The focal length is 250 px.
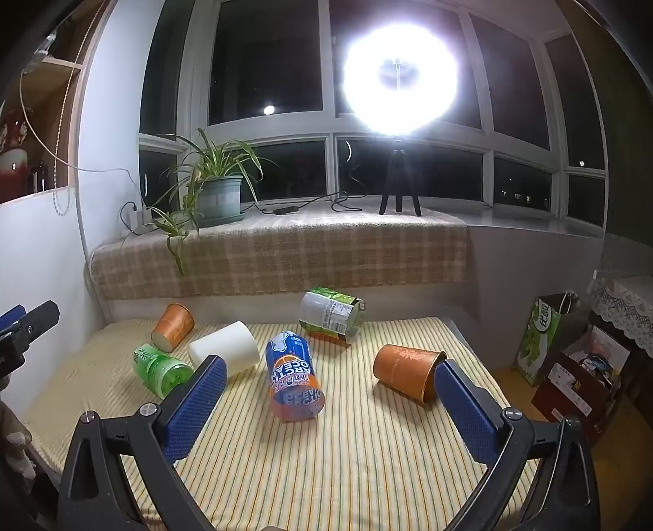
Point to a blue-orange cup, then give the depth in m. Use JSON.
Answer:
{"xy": [293, 378], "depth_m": 0.257}

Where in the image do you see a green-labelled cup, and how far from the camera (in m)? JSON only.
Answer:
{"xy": [331, 317], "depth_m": 0.387}

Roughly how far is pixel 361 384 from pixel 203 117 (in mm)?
1315

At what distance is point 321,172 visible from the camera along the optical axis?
113.1cm

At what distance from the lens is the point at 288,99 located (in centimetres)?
98.9

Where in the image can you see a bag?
[543, 339]

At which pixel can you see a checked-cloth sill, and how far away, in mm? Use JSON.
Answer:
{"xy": [286, 253], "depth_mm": 450}

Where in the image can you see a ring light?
(400, 82)

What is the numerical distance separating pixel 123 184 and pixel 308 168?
83.2 centimetres

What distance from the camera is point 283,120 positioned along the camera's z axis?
3.300 ft

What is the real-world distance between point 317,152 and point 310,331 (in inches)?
38.46

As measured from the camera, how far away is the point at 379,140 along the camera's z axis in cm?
108.5

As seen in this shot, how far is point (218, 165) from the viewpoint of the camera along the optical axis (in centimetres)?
51.2

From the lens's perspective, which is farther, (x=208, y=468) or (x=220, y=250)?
(x=220, y=250)

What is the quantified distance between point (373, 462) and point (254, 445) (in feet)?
0.42

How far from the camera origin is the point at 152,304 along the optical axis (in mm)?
477

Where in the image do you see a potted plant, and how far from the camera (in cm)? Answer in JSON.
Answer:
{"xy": [216, 196], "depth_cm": 51.6}

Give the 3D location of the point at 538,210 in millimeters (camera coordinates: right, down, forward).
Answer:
(1438, -488, 1215)

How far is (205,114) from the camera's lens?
932 mm

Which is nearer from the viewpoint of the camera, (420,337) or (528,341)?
(420,337)

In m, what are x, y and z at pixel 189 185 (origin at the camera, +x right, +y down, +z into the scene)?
(-0.270, -0.187, 0.409)

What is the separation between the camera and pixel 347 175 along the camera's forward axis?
3.742ft

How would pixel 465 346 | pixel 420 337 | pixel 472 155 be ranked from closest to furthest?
1. pixel 465 346
2. pixel 420 337
3. pixel 472 155
